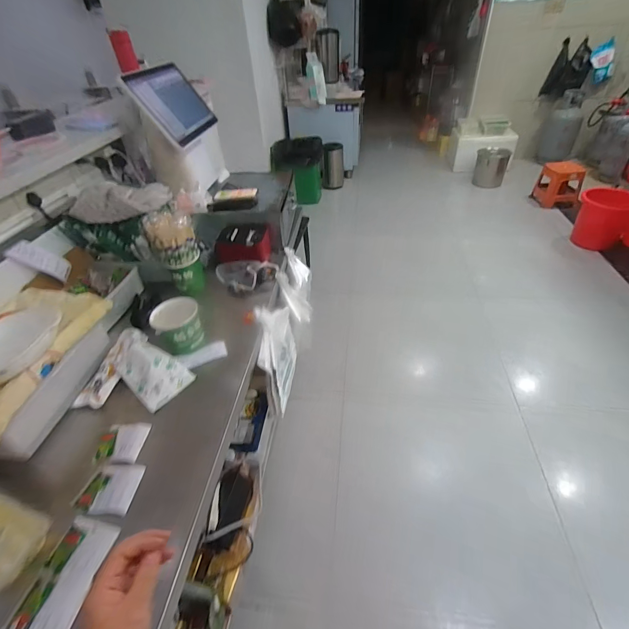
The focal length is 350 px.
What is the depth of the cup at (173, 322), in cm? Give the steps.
Edge pixels: (177, 296), (177, 355)
Real size ≈ 14.7 cm
Size in the image = 355 - 296 = 59 px
Distance = focal length × real size / size in the image = 350 × 14.7 / 59 = 87.2 cm
